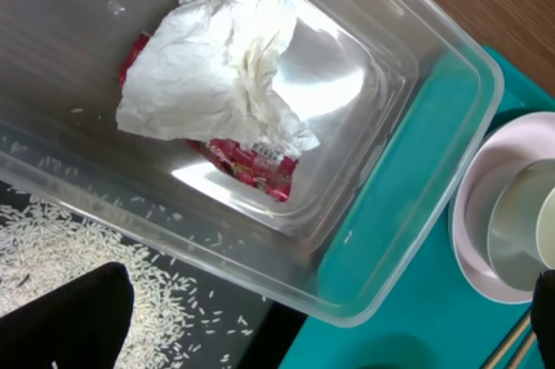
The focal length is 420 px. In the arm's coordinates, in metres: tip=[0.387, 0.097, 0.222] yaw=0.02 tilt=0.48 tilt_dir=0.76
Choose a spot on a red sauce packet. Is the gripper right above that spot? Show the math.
Red sauce packet: at (260, 168)
Going straight down, the gripper lands at: (228, 150)
Offset right in the image: about 0.021 m
Offset up in the image: about -0.013 m
Image right, in the arm's axes = (cos(yaw), sin(yaw)) = (cos(0.02), sin(0.02)) = (1.000, 0.020)
Image up, in the arm's axes = (-sin(yaw), cos(yaw)) = (-0.020, 1.000)
Move = offset right * image right + offset up * image up = 0.021 * (1.000, 0.020) + (-0.013) * (-0.020, 1.000) = (0.021, -0.013) m
Goal = tip + move = (0.387, 0.097) + (0.021, -0.013) = (0.408, 0.084) m
Length of the move = sqrt(0.021^2 + (-0.013)^2) = 0.025 m
Lined up (within 0.02 m)? 0.025 >= 0.02, so no
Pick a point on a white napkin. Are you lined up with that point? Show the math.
White napkin: at (199, 96)
Going straight down, the gripper lands at: (228, 150)
Offset right in the image: about -0.016 m
Offset up in the image: about 0.035 m
Image right, in the arm's axes = (cos(yaw), sin(yaw)) = (cos(0.02), sin(0.02)) = (1.000, 0.020)
Image up, in the arm's axes = (-sin(yaw), cos(yaw)) = (-0.020, 1.000)
Move = offset right * image right + offset up * image up = -0.016 * (1.000, 0.020) + 0.035 * (-0.020, 1.000) = (-0.017, 0.035) m
Goal = tip + move = (0.387, 0.097) + (-0.017, 0.035) = (0.370, 0.132) m
Length of the move = sqrt((-0.017)^2 + 0.035^2) = 0.039 m
Lined up (within 0.02 m)? 0.039 >= 0.02, so no
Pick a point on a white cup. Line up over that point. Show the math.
White cup: at (553, 219)
Going straight down, the gripper lands at: (228, 150)
Offset right in the image: about 0.229 m
Offset up in the image: about -0.057 m
Image right, in the arm's axes = (cos(yaw), sin(yaw)) = (cos(0.02), sin(0.02)) = (1.000, 0.020)
Image up, in the arm's axes = (-sin(yaw), cos(yaw)) = (-0.020, 1.000)
Move = offset right * image right + offset up * image up = 0.229 * (1.000, 0.020) + (-0.057) * (-0.020, 1.000) = (0.230, -0.052) m
Goal = tip + move = (0.387, 0.097) + (0.230, -0.052) = (0.617, 0.045) m
Length of the move = sqrt(0.230^2 + (-0.052)^2) = 0.236 m
Lined up before moving (within 0.02 m)? 0.236 >= 0.02, so no
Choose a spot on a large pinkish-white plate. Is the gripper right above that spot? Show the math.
Large pinkish-white plate: at (544, 136)
Going straight down, the gripper lands at: (228, 150)
Offset right in the image: about 0.295 m
Offset up in the image: about -0.006 m (as if seen from straight overhead; perspective puts the point's pixel above the landing spot)
Image right, in the arm's axes = (cos(yaw), sin(yaw)) = (cos(0.02), sin(0.02)) = (1.000, 0.020)
Image up, in the arm's axes = (-sin(yaw), cos(yaw)) = (-0.020, 1.000)
Move = offset right * image right + offset up * image up = 0.295 * (1.000, 0.020) + (-0.006) * (-0.020, 1.000) = (0.295, 0.000) m
Goal = tip + move = (0.387, 0.097) + (0.295, 0.000) = (0.682, 0.097) m
Length of the move = sqrt(0.295^2 + 0.000^2) = 0.295 m
Lined up (within 0.02 m)? 0.295 >= 0.02, so no
